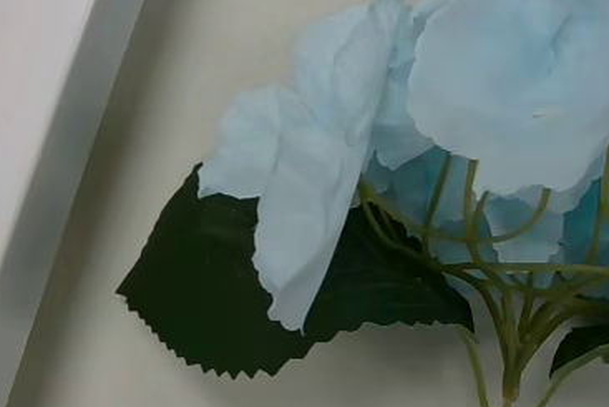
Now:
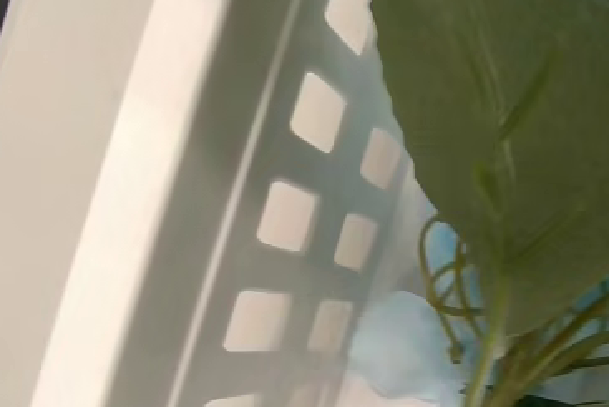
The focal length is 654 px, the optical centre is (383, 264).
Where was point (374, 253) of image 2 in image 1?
out of view
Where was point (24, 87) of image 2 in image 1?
out of view
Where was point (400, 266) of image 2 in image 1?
out of view
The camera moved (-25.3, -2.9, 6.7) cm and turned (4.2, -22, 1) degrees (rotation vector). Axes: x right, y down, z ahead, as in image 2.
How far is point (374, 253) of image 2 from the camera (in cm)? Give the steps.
Same point in image 1: out of view, so can't triangulate
Depth by eye ≈ 20.8 cm
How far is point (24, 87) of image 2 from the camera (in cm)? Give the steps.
Same point in image 1: out of view, so can't triangulate
Depth by eye ≈ 26.9 cm
